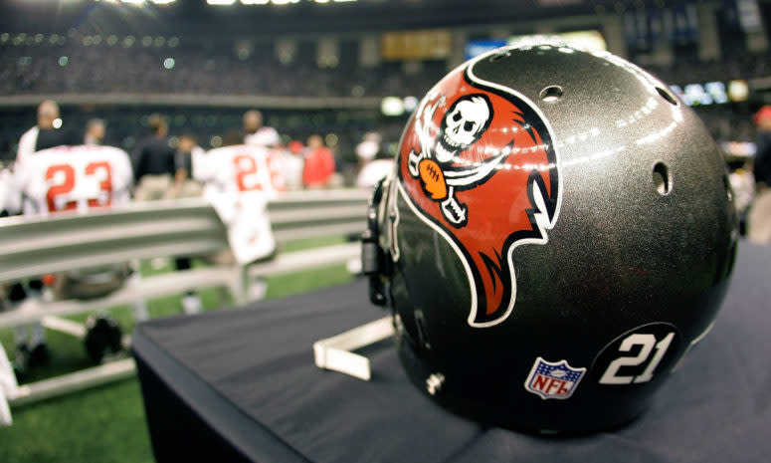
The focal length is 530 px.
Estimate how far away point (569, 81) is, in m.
0.364
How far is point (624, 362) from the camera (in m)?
0.359
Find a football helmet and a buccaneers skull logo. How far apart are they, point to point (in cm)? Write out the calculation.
Football helmet: pixel (551, 238), depth ≈ 33.9 cm
Buccaneers skull logo: pixel (481, 181), depth ≈ 35.4 cm
Gap in the image plane ≈ 5.6 cm
Depth gap = 35.4 − 33.9 = 1.5 cm
Straight-line distance = √(gap in the image plane² + depth gap²) = √(5.6² + 1.5²) = 5.8 cm
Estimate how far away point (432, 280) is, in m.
0.384
